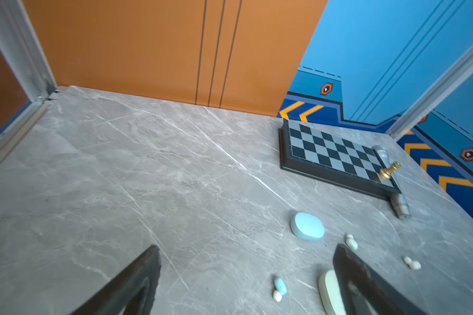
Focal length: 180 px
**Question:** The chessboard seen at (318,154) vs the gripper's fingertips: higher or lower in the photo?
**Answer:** higher

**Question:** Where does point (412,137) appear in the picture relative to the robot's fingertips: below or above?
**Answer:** above

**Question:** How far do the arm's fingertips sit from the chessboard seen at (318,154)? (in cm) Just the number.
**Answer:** 41.0

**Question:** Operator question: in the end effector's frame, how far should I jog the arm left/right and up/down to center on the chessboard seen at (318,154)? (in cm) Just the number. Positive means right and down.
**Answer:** (18.7, 12.1)

